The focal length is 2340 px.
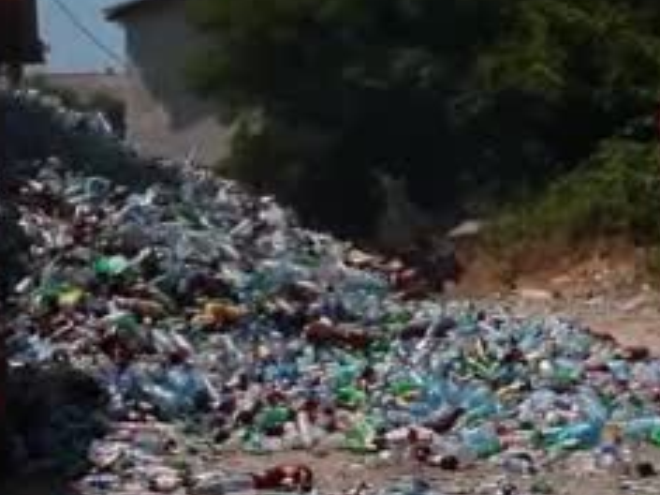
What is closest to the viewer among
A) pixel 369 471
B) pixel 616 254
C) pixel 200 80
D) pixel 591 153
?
pixel 369 471

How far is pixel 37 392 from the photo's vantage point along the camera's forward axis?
13818mm

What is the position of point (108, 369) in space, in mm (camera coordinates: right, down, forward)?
(-1377, 759, 14500)

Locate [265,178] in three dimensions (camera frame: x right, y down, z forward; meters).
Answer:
(-1.17, -1.24, 42.33)

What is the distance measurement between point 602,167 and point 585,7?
583 centimetres

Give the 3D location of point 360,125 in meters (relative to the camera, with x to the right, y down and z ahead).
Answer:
(0.54, -2.15, 41.42)

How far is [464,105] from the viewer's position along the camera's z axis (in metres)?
38.6

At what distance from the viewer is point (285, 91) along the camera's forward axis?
42.4 meters

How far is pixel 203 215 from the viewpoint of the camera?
61.7 ft

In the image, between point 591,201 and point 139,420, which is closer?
point 139,420

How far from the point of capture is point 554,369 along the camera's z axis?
15.5 meters

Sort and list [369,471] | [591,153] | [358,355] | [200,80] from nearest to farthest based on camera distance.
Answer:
1. [369,471]
2. [358,355]
3. [591,153]
4. [200,80]

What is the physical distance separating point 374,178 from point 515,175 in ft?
13.8

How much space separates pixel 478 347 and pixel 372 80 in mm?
24848

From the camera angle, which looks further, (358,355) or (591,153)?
(591,153)

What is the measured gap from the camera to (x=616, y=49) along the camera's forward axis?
35.8 metres

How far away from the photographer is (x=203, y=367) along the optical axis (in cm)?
1482

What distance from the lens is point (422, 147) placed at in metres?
41.2

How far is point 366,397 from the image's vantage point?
14430mm

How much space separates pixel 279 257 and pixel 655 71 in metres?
18.3

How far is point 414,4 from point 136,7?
976 inches

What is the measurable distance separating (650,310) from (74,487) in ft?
44.7
